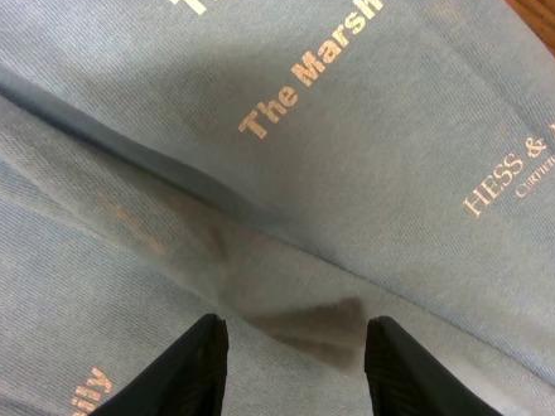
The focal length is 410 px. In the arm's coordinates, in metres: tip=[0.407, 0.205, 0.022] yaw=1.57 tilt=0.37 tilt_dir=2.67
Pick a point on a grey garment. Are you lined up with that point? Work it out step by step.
Grey garment: pixel (87, 178)
Where the gripper would land: (281, 303)
Gap right in the image ≈ -0.050 m
Gap up in the image ≈ 0.036 m
Image right, in the arm's axes = (cos(yaw), sin(yaw)) = (cos(1.57), sin(1.57)) = (0.001, 1.000)
Image up, in the arm's axes = (-sin(yaw), cos(yaw)) = (-1.000, 0.001)
Move = gap right × image right + gap up × image up = -0.050 × (0.001, 1.000) + 0.036 × (-1.000, 0.001) = (-0.036, -0.050) m
Goal = tip + move = (0.407, 0.205) + (-0.036, -0.050) = (0.371, 0.155) m
Length of the move = √((-0.036)² + (-0.050)²) = 0.062 m
Lined up (within 0.02 m)? 0.062 ≥ 0.02, so no
